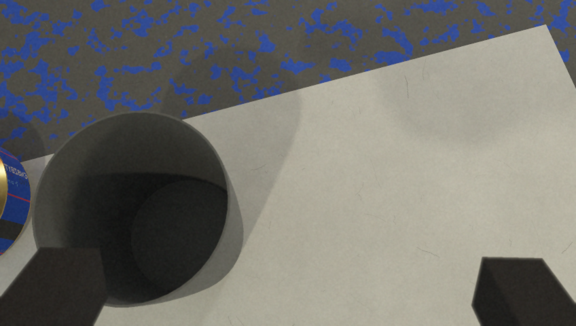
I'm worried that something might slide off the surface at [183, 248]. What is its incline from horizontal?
Around 0°

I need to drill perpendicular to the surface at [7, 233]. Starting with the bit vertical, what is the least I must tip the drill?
Around 90°

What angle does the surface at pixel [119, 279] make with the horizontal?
Around 86°

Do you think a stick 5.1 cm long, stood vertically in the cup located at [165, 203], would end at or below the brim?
Yep

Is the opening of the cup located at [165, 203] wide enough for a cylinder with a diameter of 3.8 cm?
Yep

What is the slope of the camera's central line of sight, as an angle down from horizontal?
Around 74°

